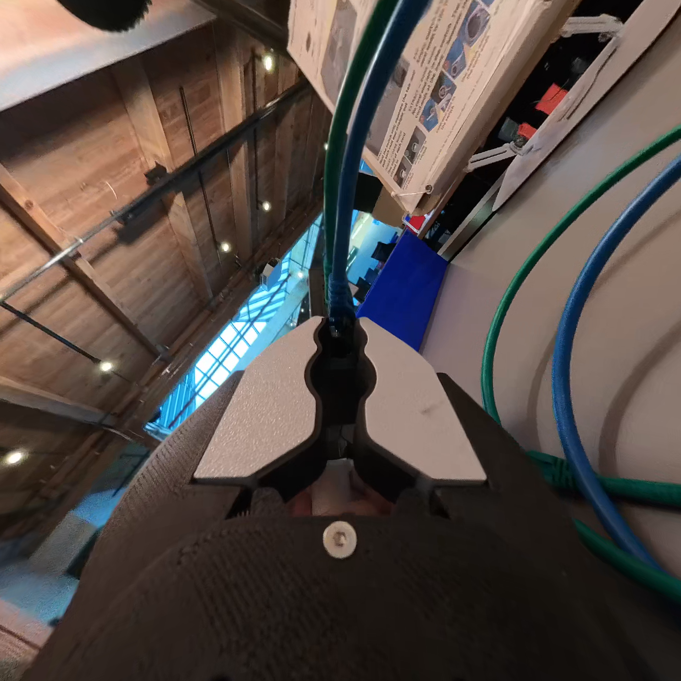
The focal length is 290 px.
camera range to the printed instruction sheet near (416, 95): 0.37 m
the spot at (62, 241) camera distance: 2.37 m
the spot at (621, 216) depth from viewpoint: 0.12 m
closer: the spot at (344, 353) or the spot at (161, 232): the spot at (344, 353)
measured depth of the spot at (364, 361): 0.10 m
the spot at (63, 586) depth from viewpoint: 3.68 m
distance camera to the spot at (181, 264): 4.39 m
